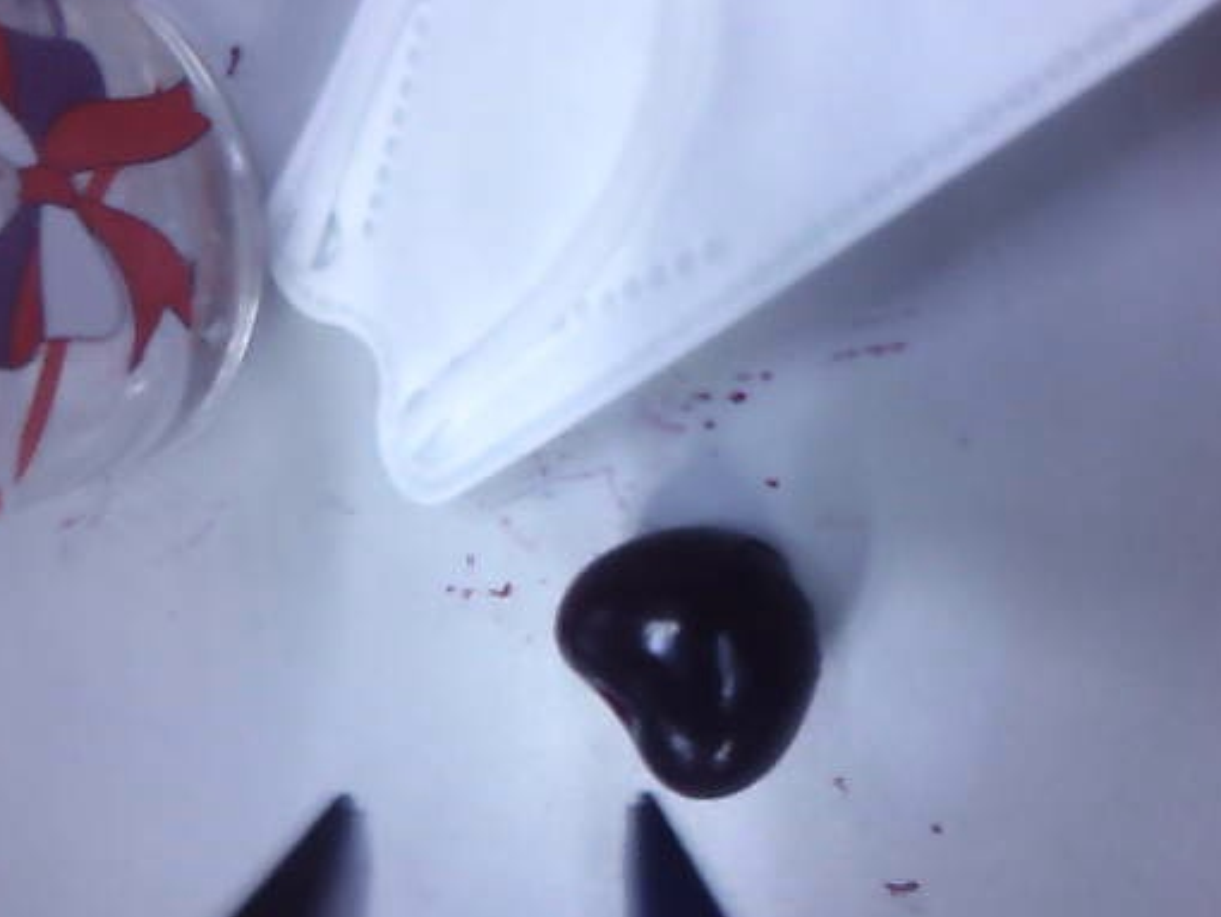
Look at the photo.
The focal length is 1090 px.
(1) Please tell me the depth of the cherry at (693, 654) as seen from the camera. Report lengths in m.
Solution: around 0.12m
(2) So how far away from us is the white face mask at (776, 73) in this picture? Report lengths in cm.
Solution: around 10cm
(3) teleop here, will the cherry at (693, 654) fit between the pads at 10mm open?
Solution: no
